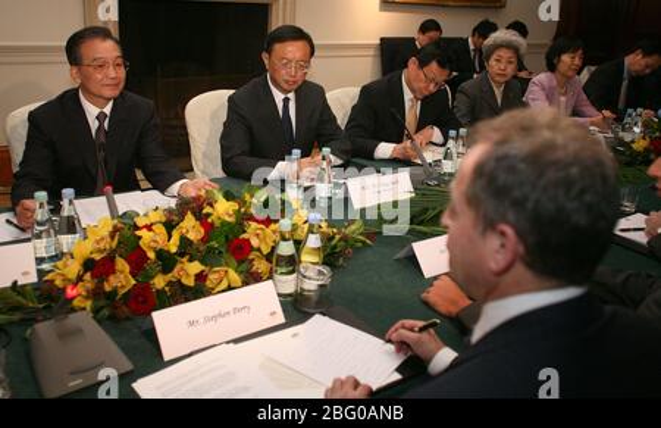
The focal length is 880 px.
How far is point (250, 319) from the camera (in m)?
1.358
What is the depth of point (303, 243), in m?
1.509
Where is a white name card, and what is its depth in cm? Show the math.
Pixel: (216, 319)
Edge pixels: (159, 337), (278, 300)
Size in the image = √((278 − 159)² + (337 − 300)²) = 125 px
Real size ≈ 18.9 cm
Depth = focal length × real size / size in the image = 880 × 18.9 / 125 = 133.1 cm
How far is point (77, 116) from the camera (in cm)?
194.0
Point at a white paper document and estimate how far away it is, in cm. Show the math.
Pixel: (232, 374)
Edge pixels: (134, 384), (323, 386)
Size in the image = √((323 − 134)² + (386 − 384)²) = 189 px
Real size ≈ 27.1 cm
Depth = focal length × real size / size in the image = 880 × 27.1 / 189 = 126.2 cm
